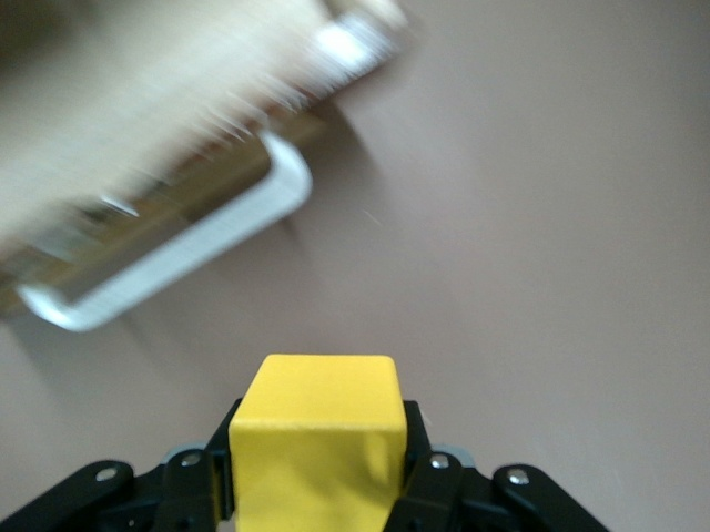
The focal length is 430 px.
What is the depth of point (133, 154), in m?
0.225
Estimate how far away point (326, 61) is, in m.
0.219
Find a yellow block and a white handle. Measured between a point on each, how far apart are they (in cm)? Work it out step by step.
Yellow block: pixel (318, 426), depth ≈ 11.9 cm
White handle: pixel (282, 191), depth ≈ 21.6 cm
Gap in the image plane ≈ 8.7 cm
Depth gap = 21.6 - 11.9 = 9.7 cm
Total distance = √(gap in the image plane² + depth gap²) = √(8.7² + 9.7²) = 13.0 cm
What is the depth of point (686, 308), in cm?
39.4
